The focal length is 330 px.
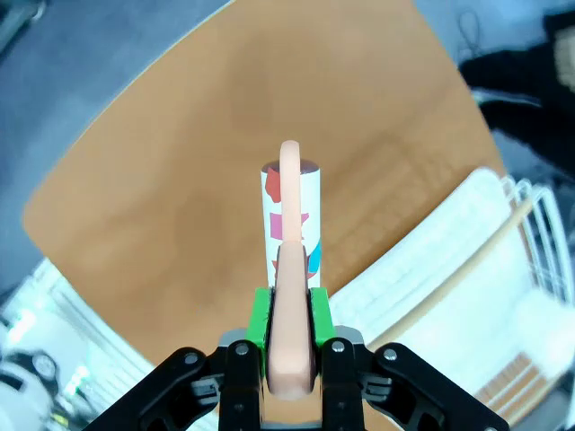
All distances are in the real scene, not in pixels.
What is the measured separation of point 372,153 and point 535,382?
794mm

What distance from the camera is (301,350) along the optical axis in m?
0.111

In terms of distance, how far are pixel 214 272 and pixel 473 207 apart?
371 mm

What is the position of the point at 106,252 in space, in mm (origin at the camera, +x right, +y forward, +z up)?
(-226, 364, -40)

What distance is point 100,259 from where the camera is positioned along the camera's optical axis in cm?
36.4

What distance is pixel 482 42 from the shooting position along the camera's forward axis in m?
1.158

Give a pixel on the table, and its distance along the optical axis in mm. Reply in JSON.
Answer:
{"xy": [181, 180], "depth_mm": 360}

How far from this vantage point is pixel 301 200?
0.178 m

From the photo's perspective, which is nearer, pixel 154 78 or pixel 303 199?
pixel 303 199

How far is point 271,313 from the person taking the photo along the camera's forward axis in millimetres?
131

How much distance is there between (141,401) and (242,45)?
352 millimetres

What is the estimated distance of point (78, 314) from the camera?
1.451ft

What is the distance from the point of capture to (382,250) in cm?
42.2

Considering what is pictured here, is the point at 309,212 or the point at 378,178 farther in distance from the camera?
the point at 378,178

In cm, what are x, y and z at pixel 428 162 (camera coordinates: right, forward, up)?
(18.5, 39.5, 7.6)

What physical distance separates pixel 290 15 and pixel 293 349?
1.158 feet

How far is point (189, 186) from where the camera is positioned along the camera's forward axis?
1.192ft
